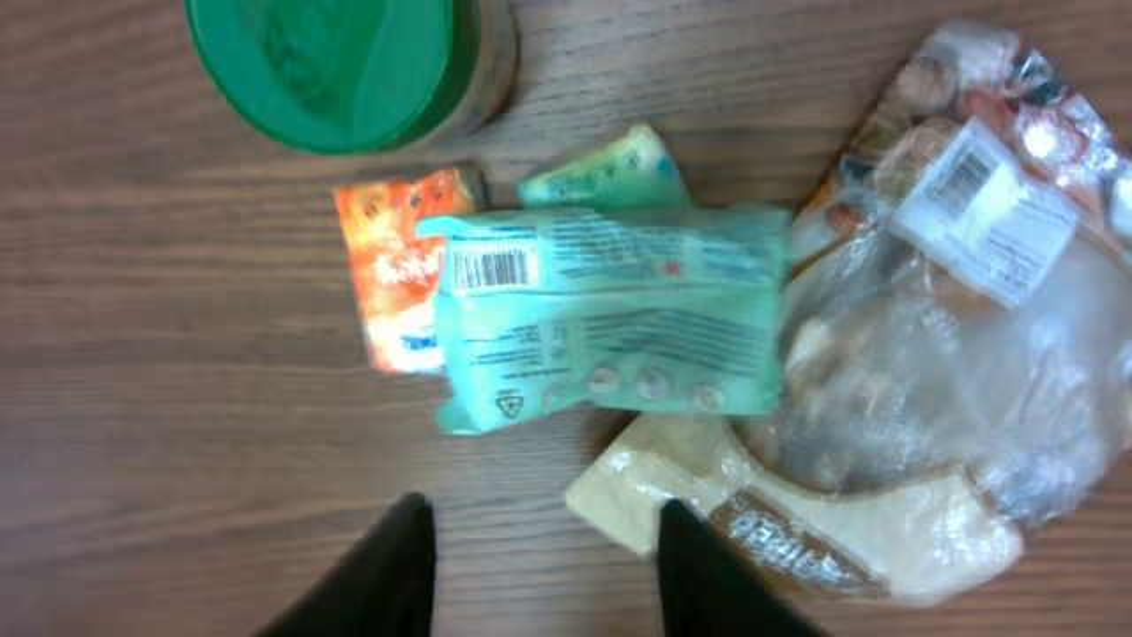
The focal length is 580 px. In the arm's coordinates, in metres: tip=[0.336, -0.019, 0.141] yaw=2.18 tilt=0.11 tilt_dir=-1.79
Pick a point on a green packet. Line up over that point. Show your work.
Green packet: pixel (611, 310)
Going straight down, the gripper lands at: (583, 332)
Offset right in the picture ≈ 0.008 m
Offset up in the picture ≈ 0.006 m
Picture right, in the arm's axes = (cos(yaw), sin(yaw)) = (cos(2.18), sin(2.18)) = (-0.572, 0.820)
Picture up, in the arm's axes = (-sin(yaw), cos(yaw)) = (-0.820, -0.572)
Move = offset right × picture right + offset up × picture up = 0.008 × (-0.572, 0.820) + 0.006 × (-0.820, -0.572) = (-0.009, 0.003) m
Target = tip + move = (0.336, -0.019) + (-0.009, 0.003) = (0.327, -0.016) m
Length of the move = √((-0.009)² + 0.003²) = 0.009 m
Lined up before the move (within 0.02 m)? 0.009 < 0.02, so yes
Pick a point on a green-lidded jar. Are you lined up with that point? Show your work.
Green-lidded jar: pixel (356, 76)
Going straight down, the gripper lands at: (583, 332)
Offset right in the picture ≈ -0.056 m
Offset up in the picture ≈ 0.072 m
Picture right, in the arm's axes = (cos(yaw), sin(yaw)) = (cos(2.18), sin(2.18)) = (-0.572, 0.820)
Picture up, in the arm's axes = (-sin(yaw), cos(yaw)) = (-0.820, -0.572)
Move = offset right × picture right + offset up × picture up = -0.056 × (-0.572, 0.820) + 0.072 × (-0.820, -0.572) = (-0.027, -0.087) m
Target = tip + move = (0.336, -0.019) + (-0.027, -0.087) = (0.309, -0.106) m
Length of the move = √((-0.027)² + (-0.087)²) = 0.091 m
Lined up (within 0.02 m)? 0.091 ≥ 0.02, so no
